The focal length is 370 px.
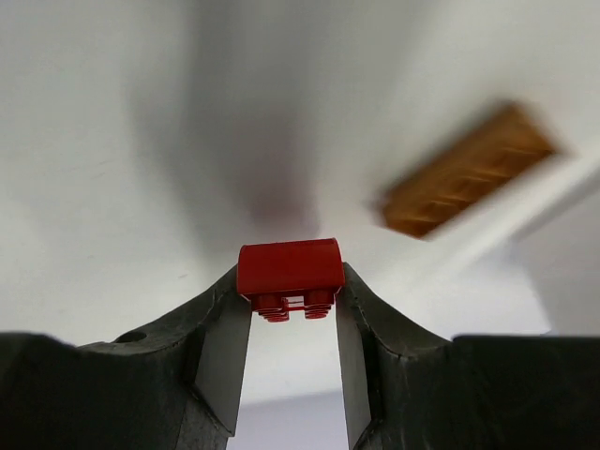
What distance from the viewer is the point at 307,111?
112mm

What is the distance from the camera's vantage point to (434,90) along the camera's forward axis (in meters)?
0.114

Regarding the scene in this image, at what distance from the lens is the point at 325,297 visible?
114 mm

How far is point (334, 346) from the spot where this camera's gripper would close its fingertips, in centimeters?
23.4

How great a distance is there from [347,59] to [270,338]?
0.799 feet

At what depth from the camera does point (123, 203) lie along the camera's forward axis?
0.428 feet

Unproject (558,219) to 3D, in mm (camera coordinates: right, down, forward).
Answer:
(128, -2, 186)

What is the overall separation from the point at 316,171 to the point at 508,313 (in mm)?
345

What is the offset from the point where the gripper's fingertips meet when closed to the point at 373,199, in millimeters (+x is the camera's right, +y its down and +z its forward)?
(34, -29, 8)

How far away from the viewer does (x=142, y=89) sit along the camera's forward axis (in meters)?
0.095

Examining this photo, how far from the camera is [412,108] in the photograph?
11.9 cm

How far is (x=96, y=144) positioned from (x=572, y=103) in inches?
6.33

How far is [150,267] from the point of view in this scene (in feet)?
0.559

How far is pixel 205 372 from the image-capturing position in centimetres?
8.0

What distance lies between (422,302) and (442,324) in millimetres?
98

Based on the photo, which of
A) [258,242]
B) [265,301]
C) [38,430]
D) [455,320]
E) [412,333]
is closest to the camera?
[38,430]

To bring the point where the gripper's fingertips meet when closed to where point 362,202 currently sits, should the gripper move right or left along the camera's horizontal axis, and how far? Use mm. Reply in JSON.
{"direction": "right", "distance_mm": 29}

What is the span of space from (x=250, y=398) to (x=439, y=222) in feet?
1.481

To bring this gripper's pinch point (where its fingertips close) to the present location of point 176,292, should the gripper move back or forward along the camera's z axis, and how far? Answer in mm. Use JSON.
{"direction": "forward", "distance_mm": 47}

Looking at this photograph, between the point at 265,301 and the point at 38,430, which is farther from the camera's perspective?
the point at 265,301

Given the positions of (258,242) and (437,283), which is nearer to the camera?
(258,242)

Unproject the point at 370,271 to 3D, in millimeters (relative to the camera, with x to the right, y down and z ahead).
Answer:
(38, 29, 222)

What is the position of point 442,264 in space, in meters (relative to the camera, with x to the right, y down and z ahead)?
(0.086, 0.027, 0.235)

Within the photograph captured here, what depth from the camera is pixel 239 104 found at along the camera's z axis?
105mm

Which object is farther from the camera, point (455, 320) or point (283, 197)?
point (455, 320)

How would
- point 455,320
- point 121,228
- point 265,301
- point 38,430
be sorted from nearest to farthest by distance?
point 38,430 → point 265,301 → point 121,228 → point 455,320
